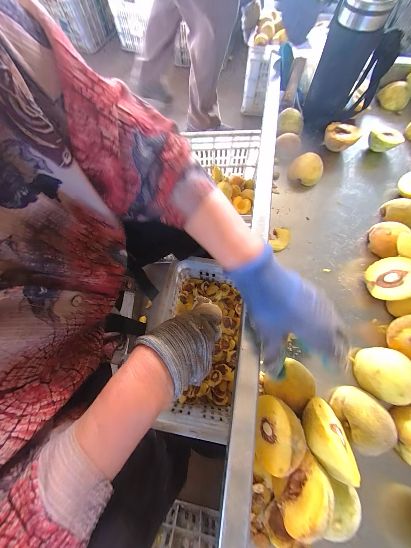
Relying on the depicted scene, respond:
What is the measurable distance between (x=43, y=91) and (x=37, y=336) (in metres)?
0.198

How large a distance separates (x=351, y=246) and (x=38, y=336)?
18.09 inches

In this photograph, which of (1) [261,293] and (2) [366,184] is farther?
(2) [366,184]

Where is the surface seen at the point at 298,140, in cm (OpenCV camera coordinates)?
(19.5, -27.8, 40.4)

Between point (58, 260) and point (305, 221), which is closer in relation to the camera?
point (58, 260)

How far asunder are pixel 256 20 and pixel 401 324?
1.357 meters

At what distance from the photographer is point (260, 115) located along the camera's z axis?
1078 millimetres

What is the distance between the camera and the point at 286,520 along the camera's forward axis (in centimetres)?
18.3

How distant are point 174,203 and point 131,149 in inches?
2.45

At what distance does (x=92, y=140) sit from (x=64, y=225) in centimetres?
8.8

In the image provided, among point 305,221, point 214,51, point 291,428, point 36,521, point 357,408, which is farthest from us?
point 214,51

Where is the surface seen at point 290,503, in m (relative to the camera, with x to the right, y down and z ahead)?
(0.083, 0.223, 0.188)

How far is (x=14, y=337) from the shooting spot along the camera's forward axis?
0.546 ft

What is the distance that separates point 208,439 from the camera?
0.346 m

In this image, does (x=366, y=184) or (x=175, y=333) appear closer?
(x=175, y=333)

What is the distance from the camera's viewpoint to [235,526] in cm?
22.1

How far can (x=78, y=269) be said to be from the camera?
0.206 metres

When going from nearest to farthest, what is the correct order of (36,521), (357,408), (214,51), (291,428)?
(36,521) → (291,428) → (357,408) → (214,51)

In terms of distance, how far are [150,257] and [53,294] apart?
0.794ft

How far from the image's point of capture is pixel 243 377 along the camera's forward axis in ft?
1.177

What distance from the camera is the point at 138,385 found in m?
0.183

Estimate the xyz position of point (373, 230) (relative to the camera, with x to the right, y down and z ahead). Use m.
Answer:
(0.290, -0.076, 0.334)

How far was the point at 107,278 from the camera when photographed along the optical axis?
0.247 meters
